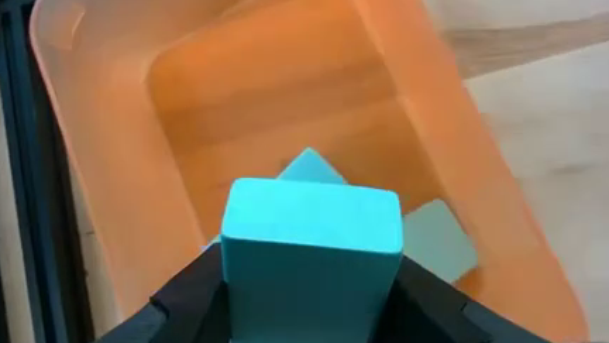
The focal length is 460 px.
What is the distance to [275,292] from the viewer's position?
0.267ft

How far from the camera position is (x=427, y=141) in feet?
0.65

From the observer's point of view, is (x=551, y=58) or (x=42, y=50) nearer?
(x=42, y=50)

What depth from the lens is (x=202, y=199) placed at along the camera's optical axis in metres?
0.21

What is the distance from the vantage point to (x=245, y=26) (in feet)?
0.72

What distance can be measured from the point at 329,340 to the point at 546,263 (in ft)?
0.42

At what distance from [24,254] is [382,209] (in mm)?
204

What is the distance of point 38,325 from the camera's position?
206 mm

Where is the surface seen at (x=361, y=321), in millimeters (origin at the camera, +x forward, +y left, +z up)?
(86, -10, -28)

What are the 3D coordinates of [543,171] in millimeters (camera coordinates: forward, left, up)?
(190, -93, 0)

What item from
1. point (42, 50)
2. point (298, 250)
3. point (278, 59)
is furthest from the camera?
point (278, 59)

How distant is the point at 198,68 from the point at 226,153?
0.147 feet

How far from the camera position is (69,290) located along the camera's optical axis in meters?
0.21

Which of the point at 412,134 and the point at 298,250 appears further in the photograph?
the point at 412,134

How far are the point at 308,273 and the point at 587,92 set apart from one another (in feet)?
0.53

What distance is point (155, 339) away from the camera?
6.0cm

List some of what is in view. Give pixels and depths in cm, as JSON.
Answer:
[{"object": "orange rectangular plastic tray", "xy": [97, 14], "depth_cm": 18.6}, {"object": "teal-green wooden block", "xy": [310, 299], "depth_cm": 8.2}]

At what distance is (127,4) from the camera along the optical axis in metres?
0.19
